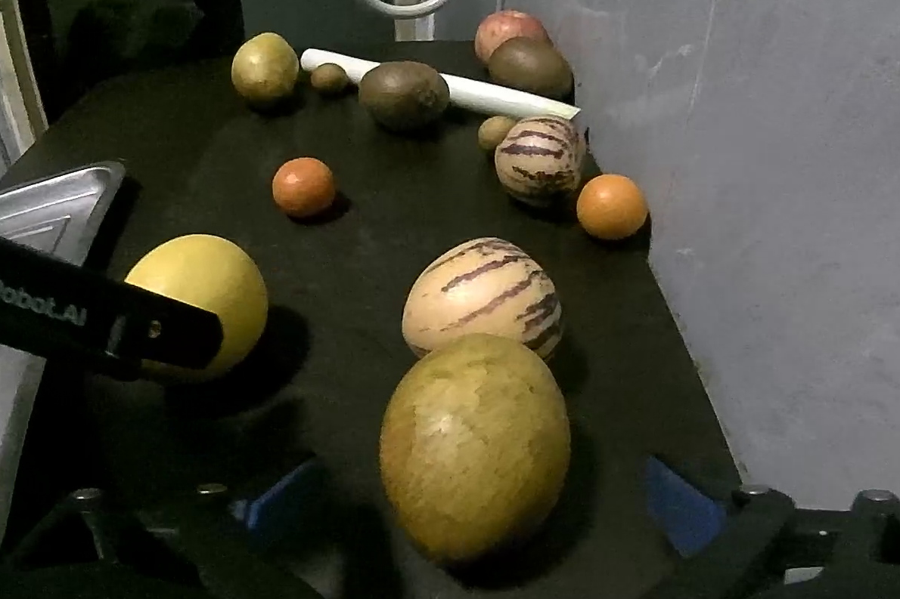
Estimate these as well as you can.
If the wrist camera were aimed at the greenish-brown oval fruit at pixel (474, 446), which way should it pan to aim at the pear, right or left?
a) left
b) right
a)
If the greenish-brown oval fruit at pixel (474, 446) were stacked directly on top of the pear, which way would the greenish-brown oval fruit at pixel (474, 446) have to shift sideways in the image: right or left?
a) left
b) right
a)
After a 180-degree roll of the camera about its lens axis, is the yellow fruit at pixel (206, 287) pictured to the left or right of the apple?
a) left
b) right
b)
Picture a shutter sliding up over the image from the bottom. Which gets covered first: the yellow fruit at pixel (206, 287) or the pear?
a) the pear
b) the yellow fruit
b)
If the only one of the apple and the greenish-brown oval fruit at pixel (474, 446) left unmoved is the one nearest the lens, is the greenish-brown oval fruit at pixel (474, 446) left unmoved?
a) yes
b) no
a)
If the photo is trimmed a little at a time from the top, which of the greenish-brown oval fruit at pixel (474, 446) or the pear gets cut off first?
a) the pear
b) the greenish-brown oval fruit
a)
